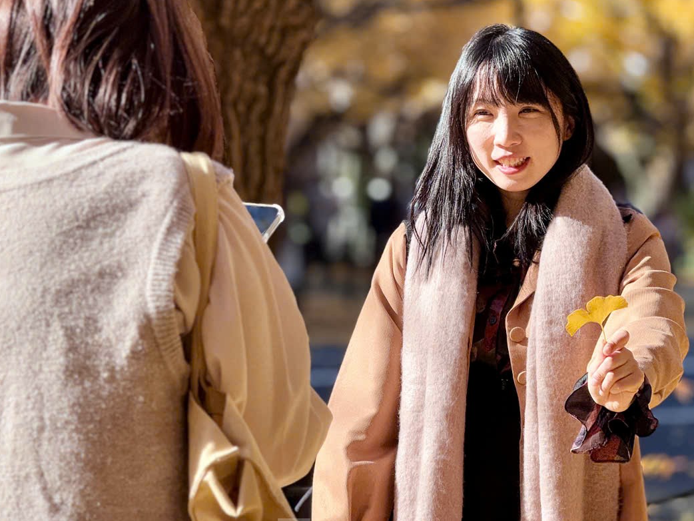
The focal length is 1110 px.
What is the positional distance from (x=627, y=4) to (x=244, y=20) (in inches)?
706

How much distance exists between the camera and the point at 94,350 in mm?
1701

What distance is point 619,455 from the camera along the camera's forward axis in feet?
7.33

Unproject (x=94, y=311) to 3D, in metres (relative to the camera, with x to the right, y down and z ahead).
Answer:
(-0.38, 0.08, 1.70)

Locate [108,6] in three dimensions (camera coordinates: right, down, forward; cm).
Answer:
(-38, -40, 177)

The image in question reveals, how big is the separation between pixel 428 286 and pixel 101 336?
3.28ft

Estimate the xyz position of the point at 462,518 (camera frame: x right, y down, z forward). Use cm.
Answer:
(26, 58, 249)

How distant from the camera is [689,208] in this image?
86.6ft

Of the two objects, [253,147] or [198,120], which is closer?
[198,120]

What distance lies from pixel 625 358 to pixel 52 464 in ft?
3.58

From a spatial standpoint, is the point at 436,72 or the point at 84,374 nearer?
the point at 84,374

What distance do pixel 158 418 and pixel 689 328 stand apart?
618 inches

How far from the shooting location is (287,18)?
3561mm

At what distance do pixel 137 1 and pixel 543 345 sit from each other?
3.67 feet

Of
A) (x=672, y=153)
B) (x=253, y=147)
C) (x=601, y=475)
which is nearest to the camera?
(x=601, y=475)

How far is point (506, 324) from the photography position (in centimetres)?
246

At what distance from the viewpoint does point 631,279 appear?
2403mm

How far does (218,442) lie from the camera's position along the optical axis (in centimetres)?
171

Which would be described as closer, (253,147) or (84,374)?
(84,374)

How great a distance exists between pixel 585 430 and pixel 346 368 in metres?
0.61

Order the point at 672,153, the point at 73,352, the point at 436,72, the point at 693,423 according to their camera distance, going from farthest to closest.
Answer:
the point at 672,153 > the point at 436,72 > the point at 693,423 > the point at 73,352

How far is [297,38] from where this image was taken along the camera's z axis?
3594mm

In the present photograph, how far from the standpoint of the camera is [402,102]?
19479 millimetres
